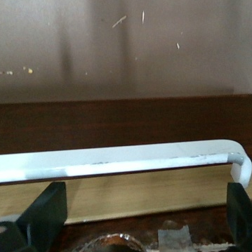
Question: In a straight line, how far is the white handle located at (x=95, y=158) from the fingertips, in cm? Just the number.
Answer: 4

